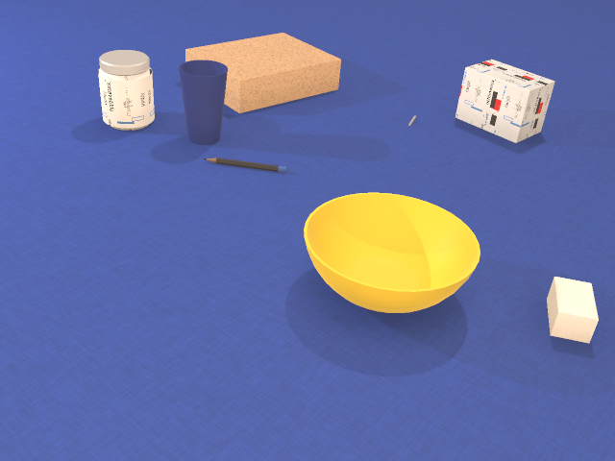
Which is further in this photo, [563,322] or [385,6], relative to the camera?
[385,6]

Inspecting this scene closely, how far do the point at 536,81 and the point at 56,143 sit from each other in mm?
701

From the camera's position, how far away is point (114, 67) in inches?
36.16

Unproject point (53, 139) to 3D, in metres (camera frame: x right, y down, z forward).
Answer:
(-0.349, -0.125, 0.931)

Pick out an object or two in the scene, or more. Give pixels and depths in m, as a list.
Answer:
- jar (126,89): 0.933 m
- block (572,309): 0.646 m

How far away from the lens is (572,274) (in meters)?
0.751

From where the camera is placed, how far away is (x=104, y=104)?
0.956 metres

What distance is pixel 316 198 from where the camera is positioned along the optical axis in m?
0.850

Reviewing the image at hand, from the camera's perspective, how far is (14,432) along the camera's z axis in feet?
1.706

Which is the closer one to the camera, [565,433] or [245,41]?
[565,433]

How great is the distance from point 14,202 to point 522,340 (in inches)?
22.93

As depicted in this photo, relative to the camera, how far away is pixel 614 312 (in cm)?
69.8

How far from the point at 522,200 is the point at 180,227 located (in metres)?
0.440

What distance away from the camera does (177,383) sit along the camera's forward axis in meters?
0.574

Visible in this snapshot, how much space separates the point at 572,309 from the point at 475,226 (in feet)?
0.653

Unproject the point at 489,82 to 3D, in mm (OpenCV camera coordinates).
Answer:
(276, -225, 1027)

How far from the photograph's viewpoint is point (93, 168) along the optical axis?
2.862ft

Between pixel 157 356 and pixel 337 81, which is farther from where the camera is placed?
pixel 337 81
